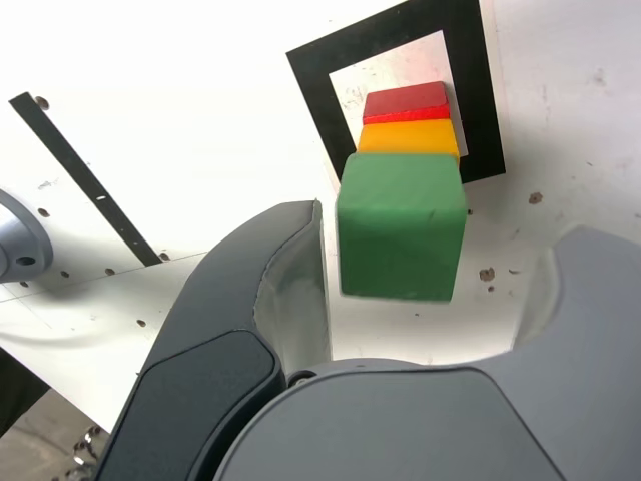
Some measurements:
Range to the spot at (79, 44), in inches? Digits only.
9.0
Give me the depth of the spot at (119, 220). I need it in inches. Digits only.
12.1
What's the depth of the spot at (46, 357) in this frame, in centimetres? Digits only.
46.1
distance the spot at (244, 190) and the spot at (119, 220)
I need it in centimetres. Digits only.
11.4
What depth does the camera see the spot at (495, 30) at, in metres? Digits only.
0.189
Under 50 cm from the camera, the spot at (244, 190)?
Yes.
